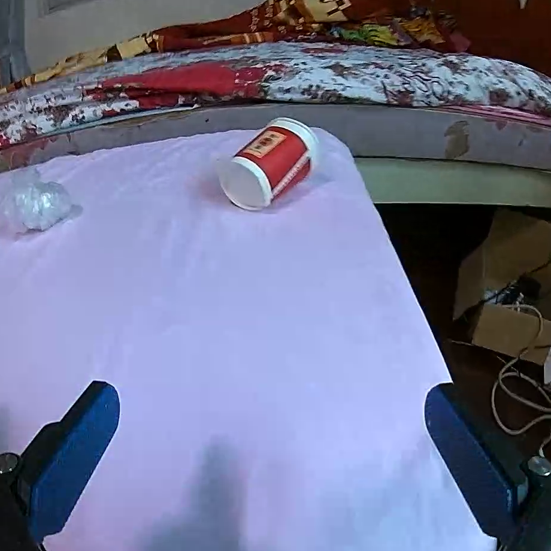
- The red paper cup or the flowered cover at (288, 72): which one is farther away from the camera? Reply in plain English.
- Probably the flowered cover.
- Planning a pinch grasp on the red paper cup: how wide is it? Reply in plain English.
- Roughly 2 inches.
